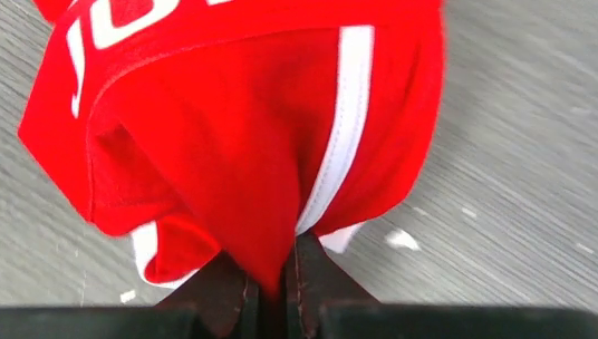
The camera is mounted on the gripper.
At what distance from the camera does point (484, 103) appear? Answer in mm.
183 mm
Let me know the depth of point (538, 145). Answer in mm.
184 mm
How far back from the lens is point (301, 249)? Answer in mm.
111 mm
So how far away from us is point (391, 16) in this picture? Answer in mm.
112 mm
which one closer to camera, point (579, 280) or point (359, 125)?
Point (359, 125)
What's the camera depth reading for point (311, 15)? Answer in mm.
106 mm
